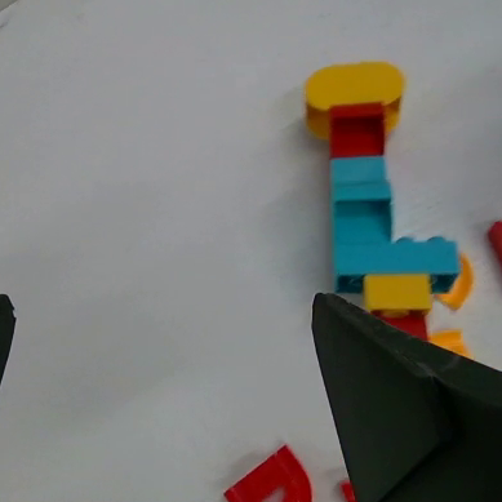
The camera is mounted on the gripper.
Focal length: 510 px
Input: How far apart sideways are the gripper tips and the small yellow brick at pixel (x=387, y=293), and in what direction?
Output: right 0.116 m
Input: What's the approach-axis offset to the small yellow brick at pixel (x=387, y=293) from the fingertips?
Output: 0.066 m
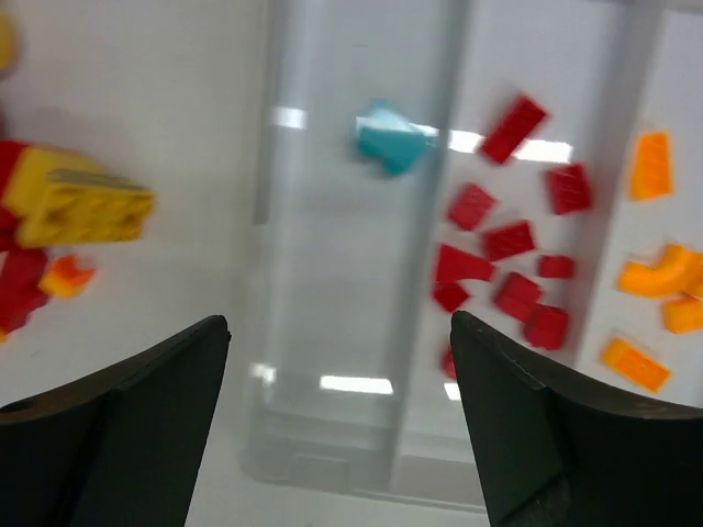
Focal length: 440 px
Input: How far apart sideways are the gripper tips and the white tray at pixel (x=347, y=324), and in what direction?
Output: right 0.002 m
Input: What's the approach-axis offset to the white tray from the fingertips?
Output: 0.051 m
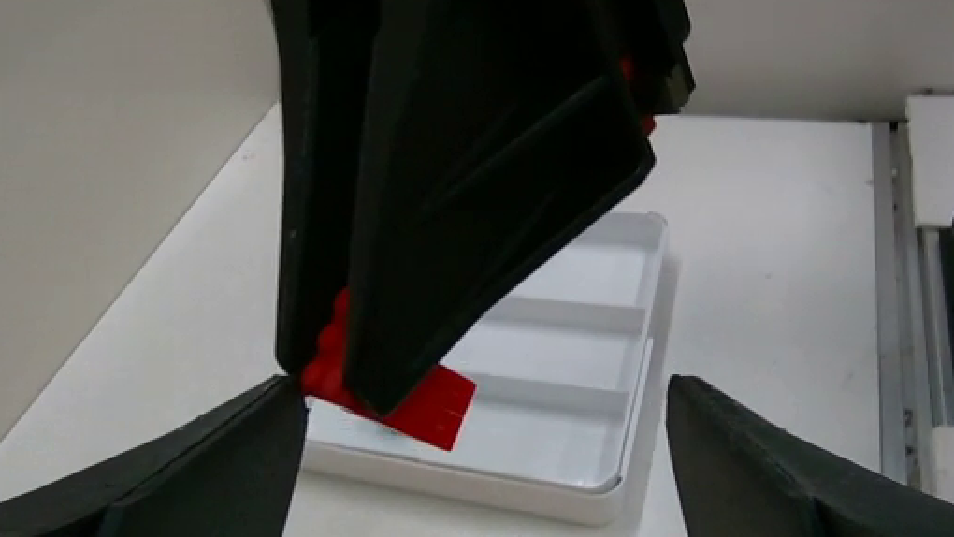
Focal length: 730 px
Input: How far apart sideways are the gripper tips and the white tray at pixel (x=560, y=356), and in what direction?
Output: right 0.048 m
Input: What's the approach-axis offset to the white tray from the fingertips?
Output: 0.259 m
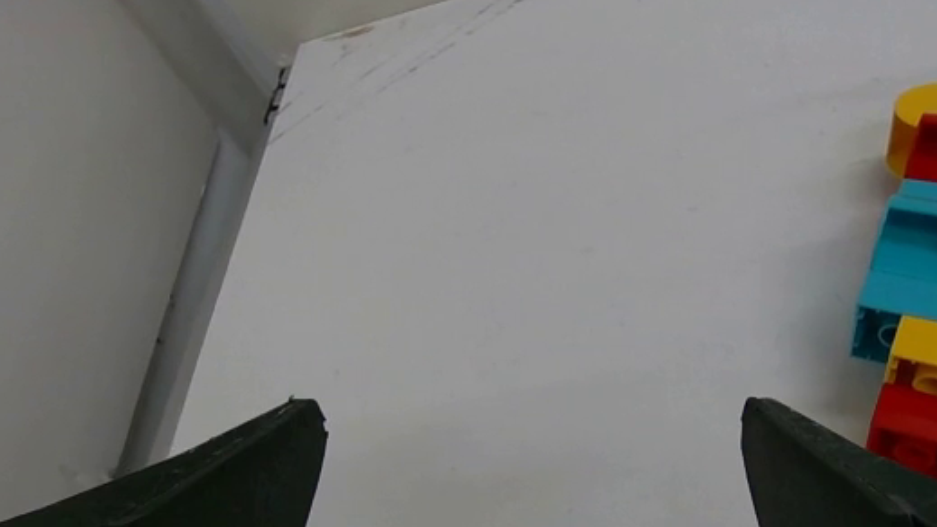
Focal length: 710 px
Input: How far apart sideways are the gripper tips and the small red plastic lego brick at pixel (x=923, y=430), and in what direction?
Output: right 0.131 m
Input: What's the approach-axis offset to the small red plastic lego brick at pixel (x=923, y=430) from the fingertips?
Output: 0.043 m
